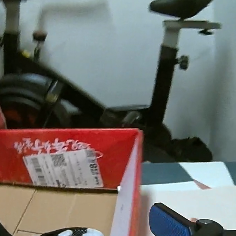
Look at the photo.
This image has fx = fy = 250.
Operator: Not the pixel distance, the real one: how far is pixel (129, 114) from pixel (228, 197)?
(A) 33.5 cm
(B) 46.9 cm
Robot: B
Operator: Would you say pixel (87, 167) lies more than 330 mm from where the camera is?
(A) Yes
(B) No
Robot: A
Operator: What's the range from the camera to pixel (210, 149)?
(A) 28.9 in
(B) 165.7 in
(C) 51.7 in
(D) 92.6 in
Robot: C
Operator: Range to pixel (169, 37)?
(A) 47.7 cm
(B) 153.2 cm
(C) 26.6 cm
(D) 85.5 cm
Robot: D
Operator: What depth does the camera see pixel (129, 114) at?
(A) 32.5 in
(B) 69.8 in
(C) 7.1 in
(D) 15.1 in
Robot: A
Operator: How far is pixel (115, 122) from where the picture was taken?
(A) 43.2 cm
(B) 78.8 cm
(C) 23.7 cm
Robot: B
